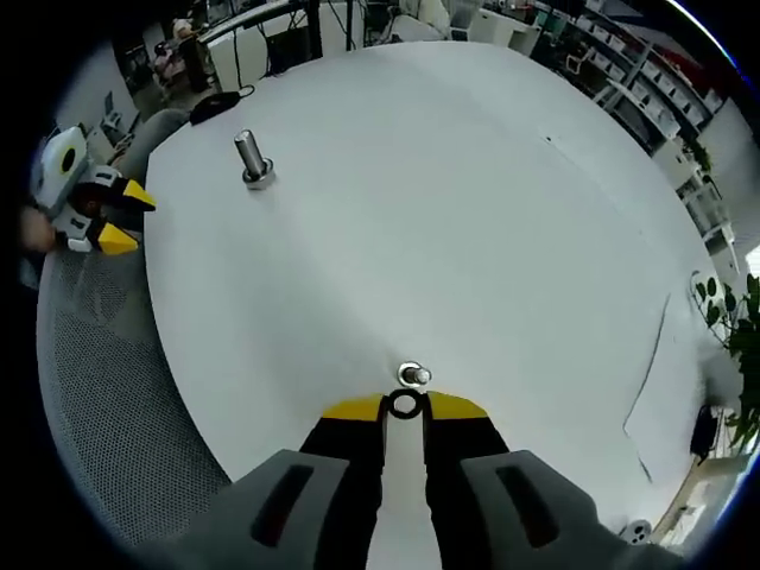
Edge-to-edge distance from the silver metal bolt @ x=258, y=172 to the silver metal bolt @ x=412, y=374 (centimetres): 22.1 centimetres
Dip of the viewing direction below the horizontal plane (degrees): 70 degrees
